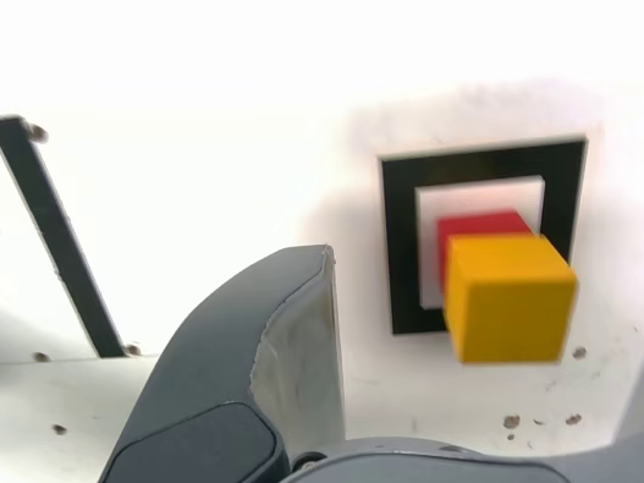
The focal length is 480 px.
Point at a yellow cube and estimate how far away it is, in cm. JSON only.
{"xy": [507, 297], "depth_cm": 18.2}
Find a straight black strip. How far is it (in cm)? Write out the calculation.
Location: (53, 232)
Edge pixels: (3, 117), (116, 356)
Span in the image = sqrt((116 - 3)**2 + (356 - 117)**2) = 264 px
Actual span ~ 14.8 cm
Distance from the camera = focal length * actual span / span in the image = 480 * 14.8 / 264 = 26.9 cm
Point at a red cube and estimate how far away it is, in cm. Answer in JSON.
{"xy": [479, 226], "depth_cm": 23.5}
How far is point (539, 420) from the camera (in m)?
0.31
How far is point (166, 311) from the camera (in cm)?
28.6
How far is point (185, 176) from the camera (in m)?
0.24
